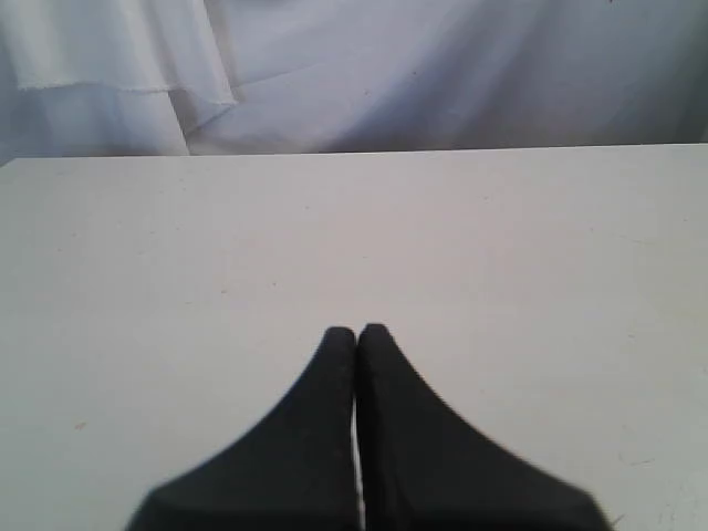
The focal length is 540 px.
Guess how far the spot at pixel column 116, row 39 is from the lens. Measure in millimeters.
739 mm.
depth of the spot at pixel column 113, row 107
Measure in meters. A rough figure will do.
0.80 m.
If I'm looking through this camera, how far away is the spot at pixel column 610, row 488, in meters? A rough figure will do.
0.29 m.
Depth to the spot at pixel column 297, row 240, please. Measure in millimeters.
520 mm.
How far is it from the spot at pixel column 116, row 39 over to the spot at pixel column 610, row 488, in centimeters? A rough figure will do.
75 cm.
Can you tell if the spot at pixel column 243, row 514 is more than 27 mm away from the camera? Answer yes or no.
Yes.
